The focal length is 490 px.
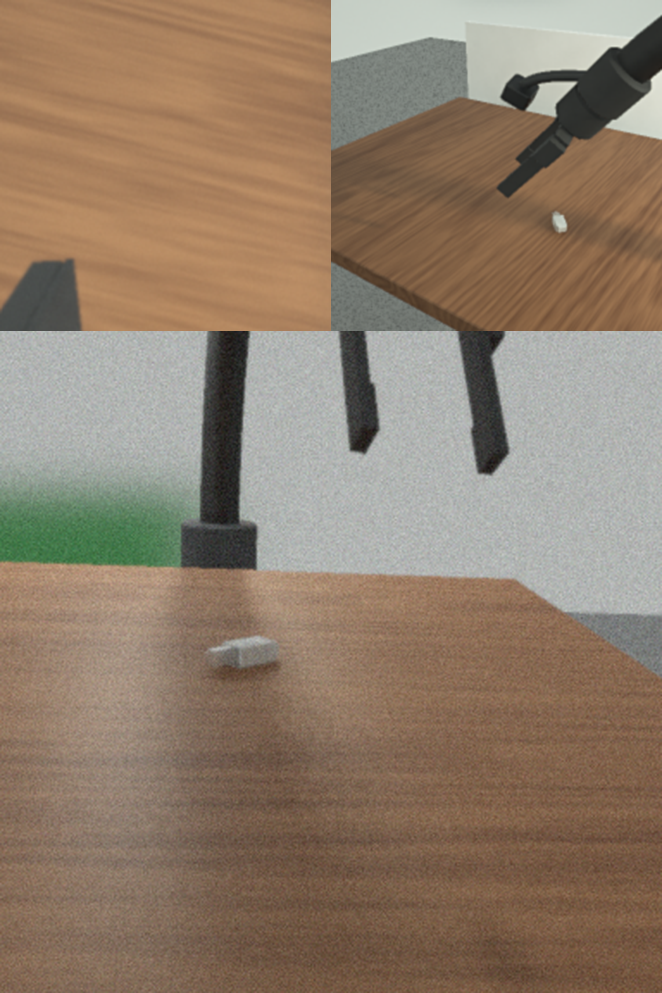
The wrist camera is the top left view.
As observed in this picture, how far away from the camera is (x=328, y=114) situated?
10.71 inches

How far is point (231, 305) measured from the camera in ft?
0.784

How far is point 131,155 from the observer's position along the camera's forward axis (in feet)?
0.865

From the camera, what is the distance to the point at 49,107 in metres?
0.273
